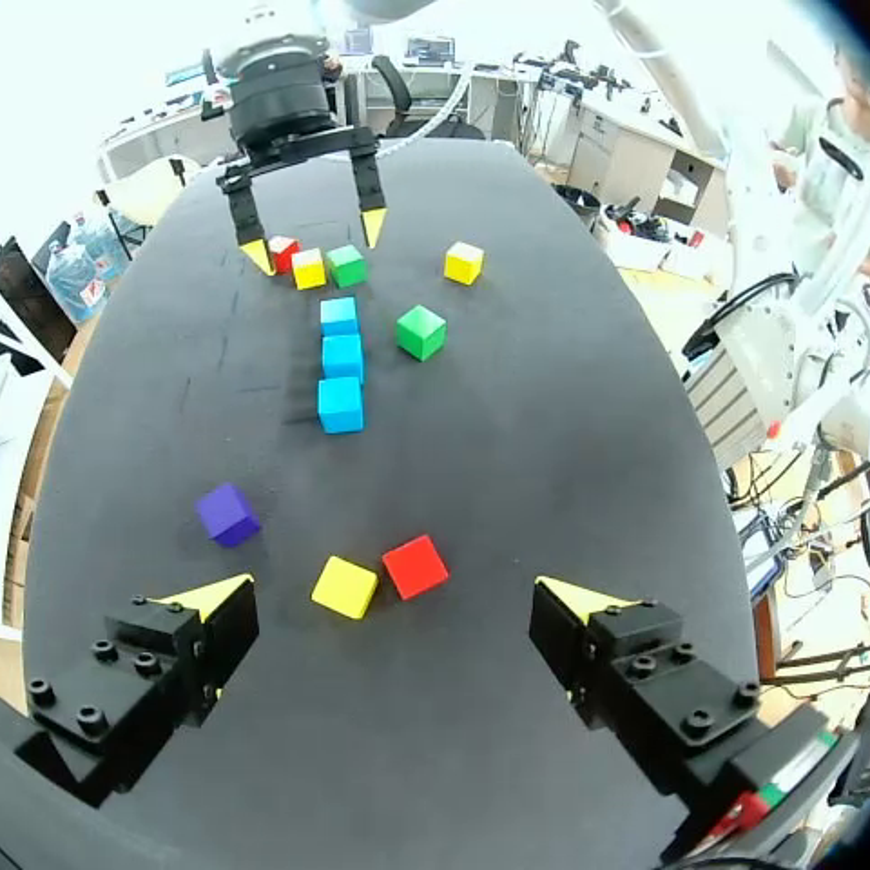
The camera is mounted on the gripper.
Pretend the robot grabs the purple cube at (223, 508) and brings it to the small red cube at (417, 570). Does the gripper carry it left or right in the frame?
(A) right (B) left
A
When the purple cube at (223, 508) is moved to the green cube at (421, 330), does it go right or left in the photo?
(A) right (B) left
A
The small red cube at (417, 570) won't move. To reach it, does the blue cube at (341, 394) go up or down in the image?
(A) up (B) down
B
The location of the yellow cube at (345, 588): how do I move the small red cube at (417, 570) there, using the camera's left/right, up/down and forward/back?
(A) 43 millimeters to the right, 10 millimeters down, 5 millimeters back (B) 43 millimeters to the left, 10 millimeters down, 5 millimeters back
B
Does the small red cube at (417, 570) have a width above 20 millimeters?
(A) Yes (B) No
A
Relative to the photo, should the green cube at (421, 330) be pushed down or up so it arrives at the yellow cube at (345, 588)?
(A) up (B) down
B
